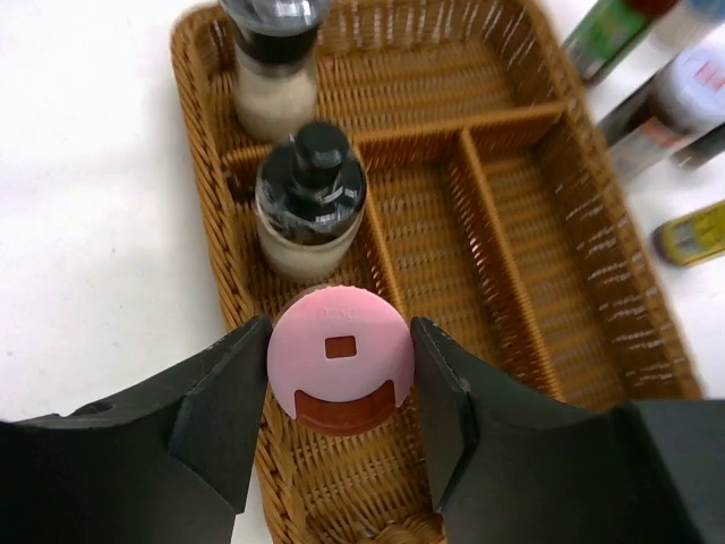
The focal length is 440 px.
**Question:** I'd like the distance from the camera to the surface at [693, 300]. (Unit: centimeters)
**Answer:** The depth is 38.1 cm.

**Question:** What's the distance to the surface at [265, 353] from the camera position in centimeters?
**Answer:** About 14.1 cm from the camera.

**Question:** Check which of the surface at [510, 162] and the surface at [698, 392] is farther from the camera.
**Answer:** I'd go with the surface at [510, 162].

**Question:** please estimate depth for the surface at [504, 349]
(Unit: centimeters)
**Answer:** Maybe 33.1 cm.

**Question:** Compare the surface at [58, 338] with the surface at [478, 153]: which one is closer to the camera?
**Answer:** It's the surface at [58, 338].

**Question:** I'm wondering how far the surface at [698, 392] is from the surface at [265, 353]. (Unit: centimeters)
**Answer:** Roughly 30.9 cm.

